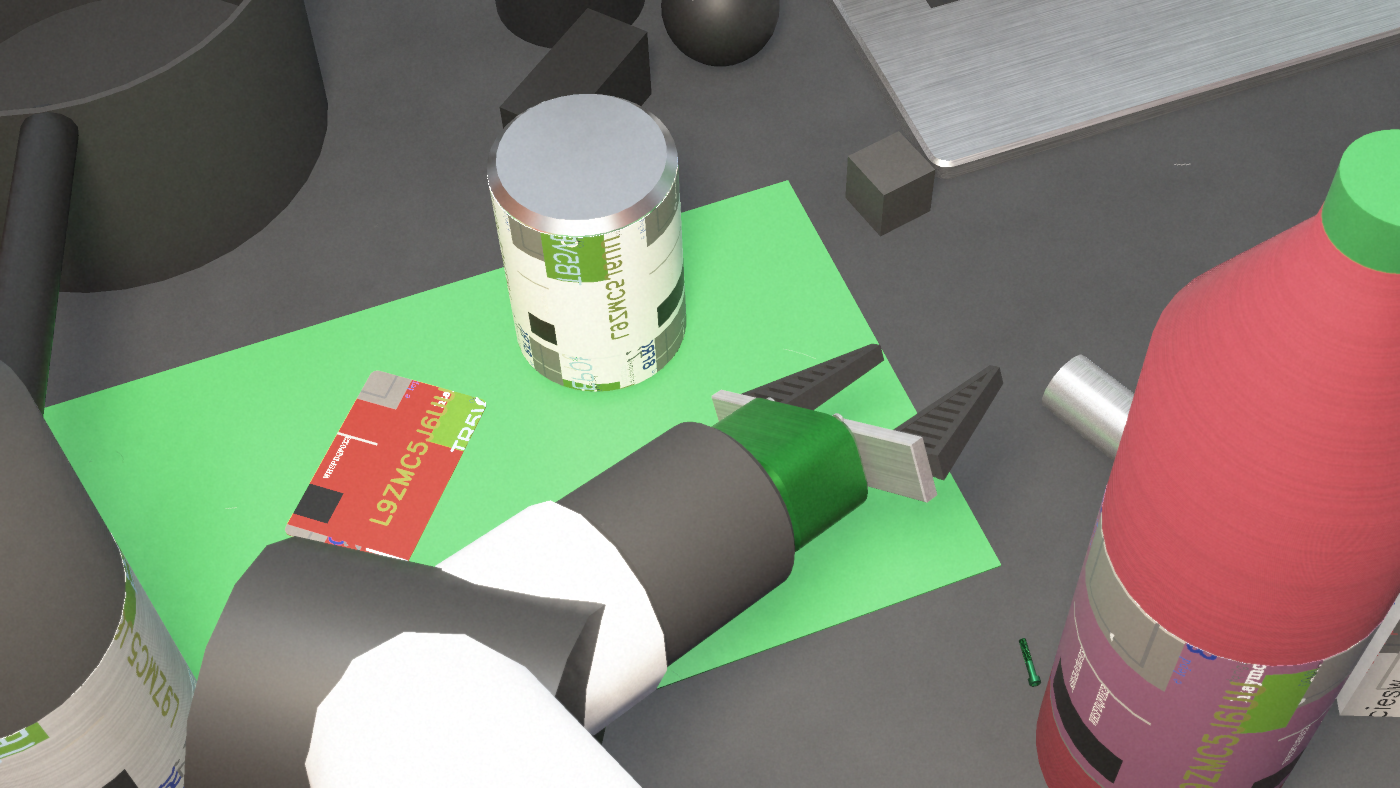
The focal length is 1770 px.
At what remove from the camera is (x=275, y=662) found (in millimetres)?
484

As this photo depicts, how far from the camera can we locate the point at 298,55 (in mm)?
792

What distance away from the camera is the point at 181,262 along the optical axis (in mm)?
793

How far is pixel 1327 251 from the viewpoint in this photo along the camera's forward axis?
414 mm

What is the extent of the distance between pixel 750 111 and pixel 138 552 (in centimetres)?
34.6

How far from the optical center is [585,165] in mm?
680

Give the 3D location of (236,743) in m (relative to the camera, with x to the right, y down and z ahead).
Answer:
(-0.126, 0.095, 0.483)

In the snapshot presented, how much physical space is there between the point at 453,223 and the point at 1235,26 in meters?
0.386

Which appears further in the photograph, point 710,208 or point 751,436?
point 710,208

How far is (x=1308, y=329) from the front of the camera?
1.387ft

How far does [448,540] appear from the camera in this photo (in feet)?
2.341

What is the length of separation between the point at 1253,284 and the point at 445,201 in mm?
462

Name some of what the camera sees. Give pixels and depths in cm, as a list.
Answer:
- block [889, 183]: 78.1 cm
- card [387, 466]: 73.4 cm

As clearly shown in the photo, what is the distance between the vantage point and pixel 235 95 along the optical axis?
0.750m

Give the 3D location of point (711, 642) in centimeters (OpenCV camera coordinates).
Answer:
(0.4, 9.6, 68.4)

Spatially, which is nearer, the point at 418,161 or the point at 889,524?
the point at 889,524

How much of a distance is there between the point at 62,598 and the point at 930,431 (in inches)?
10.73

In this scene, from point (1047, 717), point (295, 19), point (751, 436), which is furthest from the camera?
point (295, 19)
